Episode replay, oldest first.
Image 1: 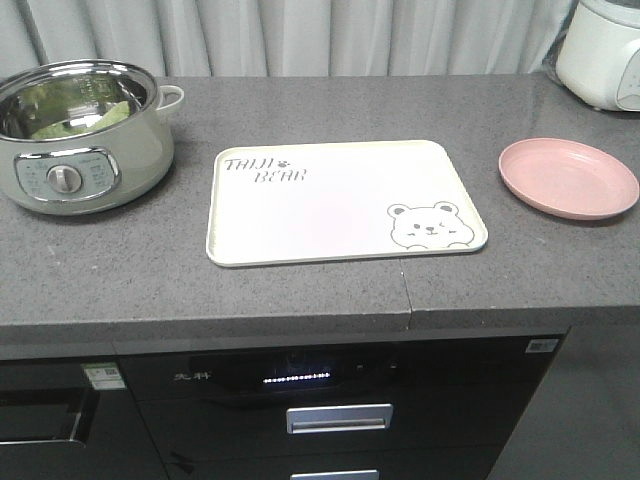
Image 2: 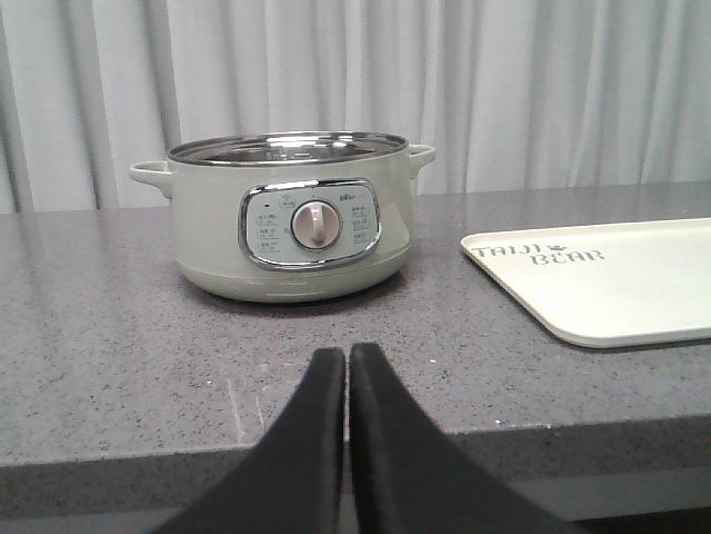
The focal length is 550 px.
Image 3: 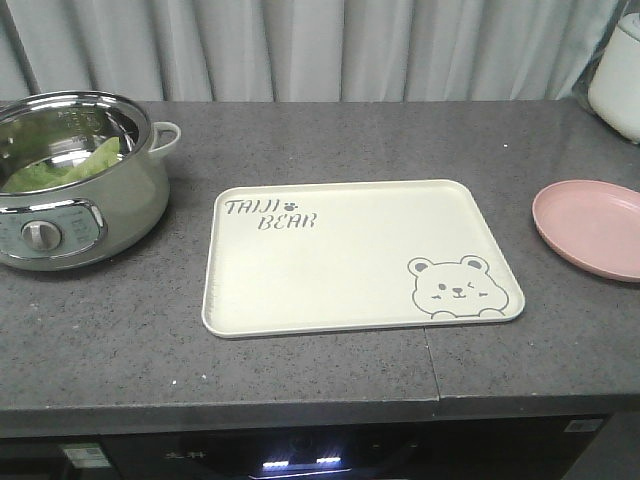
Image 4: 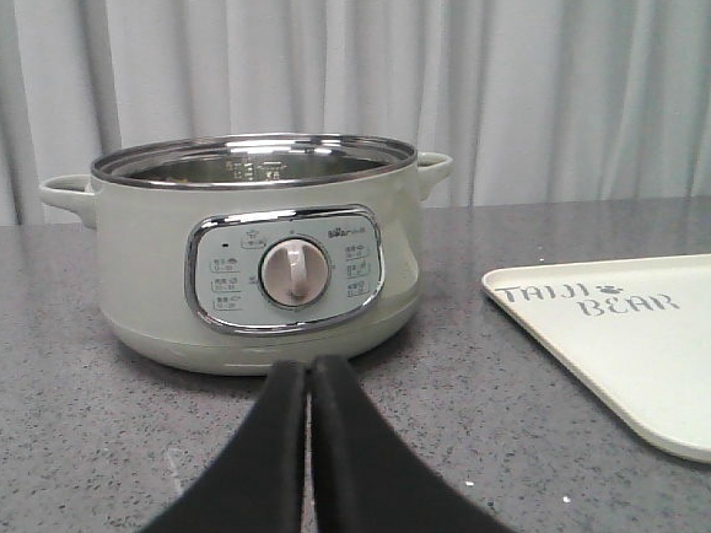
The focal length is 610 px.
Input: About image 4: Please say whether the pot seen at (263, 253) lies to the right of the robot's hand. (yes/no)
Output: no
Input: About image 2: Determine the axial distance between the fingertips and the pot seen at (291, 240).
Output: around 31.5 centimeters
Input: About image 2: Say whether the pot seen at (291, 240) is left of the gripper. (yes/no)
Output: yes
